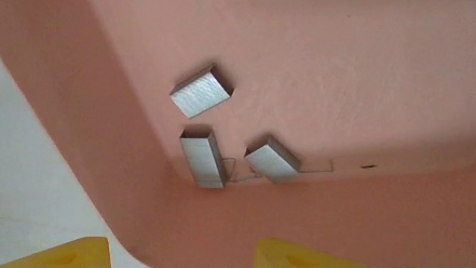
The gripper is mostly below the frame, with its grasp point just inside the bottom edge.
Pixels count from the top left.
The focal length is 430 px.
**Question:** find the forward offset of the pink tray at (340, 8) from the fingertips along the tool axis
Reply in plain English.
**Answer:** Looks like 5.5 cm.

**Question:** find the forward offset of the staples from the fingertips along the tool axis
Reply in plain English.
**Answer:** Looks like 7.0 cm.

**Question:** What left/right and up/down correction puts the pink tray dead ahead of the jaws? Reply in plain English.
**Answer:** 4.6 cm to the right and 4.2 cm up to line up with the pink tray.

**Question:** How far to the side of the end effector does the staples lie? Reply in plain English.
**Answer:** About 0.7 cm to the right, I think.

